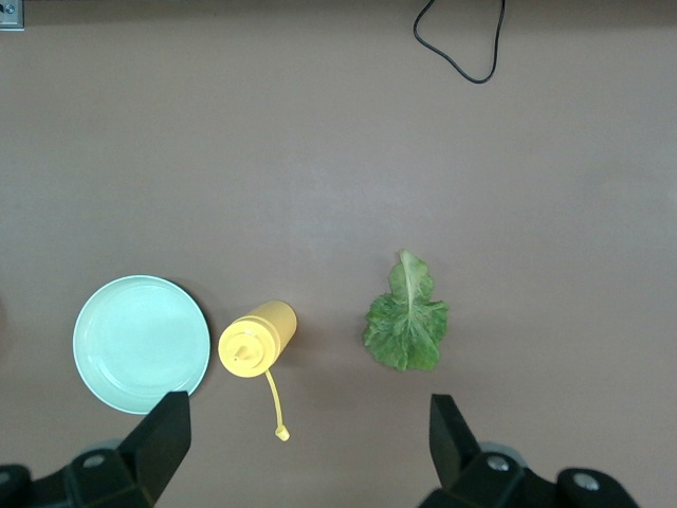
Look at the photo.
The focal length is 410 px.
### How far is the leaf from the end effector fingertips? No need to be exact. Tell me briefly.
Distance is 427 millimetres.

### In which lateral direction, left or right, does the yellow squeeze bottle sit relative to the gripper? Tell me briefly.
I'd say left.

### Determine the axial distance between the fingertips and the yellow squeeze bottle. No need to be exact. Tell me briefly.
Approximately 257 millimetres.

